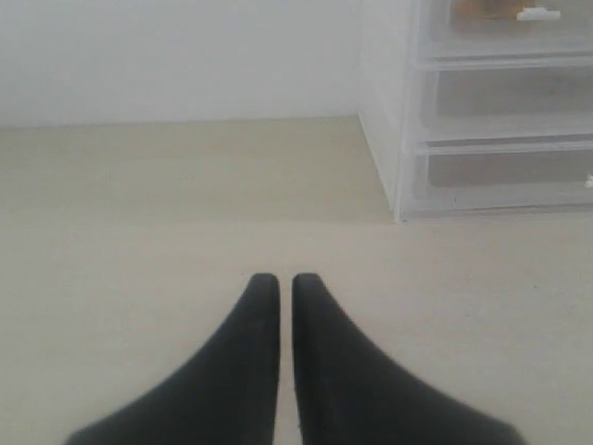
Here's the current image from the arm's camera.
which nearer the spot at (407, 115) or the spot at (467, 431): The spot at (467, 431).
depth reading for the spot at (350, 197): 20.2 inches.
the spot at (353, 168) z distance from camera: 22.0 inches.
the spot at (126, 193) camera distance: 20.8 inches.
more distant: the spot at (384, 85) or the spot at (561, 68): The spot at (384, 85).
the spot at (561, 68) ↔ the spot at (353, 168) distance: 8.7 inches.
